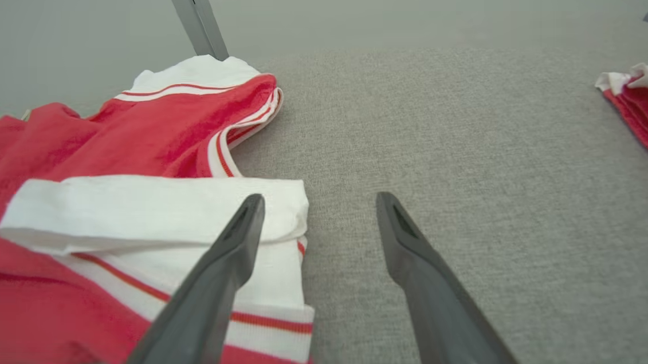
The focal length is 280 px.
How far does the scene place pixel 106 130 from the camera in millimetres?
219

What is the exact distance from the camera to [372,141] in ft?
0.619

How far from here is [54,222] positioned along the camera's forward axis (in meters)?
0.109

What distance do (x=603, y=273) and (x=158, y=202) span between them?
7.80 inches

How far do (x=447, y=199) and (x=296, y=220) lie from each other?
0.081m

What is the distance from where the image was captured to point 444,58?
0.259 meters

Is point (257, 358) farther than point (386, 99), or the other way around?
point (386, 99)

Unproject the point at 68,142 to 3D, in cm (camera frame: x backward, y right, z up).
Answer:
(-21.5, -20.9, 3.3)

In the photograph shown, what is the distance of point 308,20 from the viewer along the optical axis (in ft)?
1.943

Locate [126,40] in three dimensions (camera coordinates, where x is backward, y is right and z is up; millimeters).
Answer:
(-601, -445, 320)

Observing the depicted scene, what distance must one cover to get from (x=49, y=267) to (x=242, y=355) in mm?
104

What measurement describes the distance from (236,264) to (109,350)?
78 millimetres

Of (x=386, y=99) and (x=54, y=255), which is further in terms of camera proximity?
(x=386, y=99)

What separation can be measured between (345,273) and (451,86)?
0.566 ft

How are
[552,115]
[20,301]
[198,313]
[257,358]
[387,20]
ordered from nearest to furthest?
[198,313] → [257,358] → [20,301] → [552,115] → [387,20]

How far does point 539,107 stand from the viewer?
0.194 metres

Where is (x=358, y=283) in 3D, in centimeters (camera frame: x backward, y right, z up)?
(-12.9, 1.5, -4.6)

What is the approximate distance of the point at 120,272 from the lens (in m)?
0.118

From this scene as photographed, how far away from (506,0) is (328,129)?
2.056 feet

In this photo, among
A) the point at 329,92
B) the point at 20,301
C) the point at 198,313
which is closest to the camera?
the point at 198,313

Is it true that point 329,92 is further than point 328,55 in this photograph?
No

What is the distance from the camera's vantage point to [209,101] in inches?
9.00

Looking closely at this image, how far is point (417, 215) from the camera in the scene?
14.8cm
